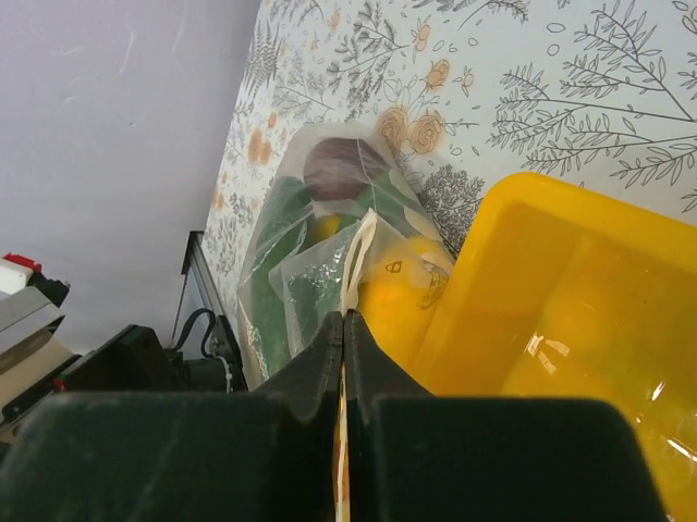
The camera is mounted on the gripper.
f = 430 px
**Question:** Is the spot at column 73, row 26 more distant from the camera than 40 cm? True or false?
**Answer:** true

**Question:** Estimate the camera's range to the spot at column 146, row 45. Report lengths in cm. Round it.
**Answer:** 57 cm

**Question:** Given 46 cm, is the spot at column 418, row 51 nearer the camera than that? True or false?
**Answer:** true

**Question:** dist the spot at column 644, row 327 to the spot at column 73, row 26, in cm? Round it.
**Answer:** 66 cm

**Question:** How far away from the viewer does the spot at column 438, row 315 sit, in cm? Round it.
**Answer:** 19 cm

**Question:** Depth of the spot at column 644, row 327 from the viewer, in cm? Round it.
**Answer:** 17 cm

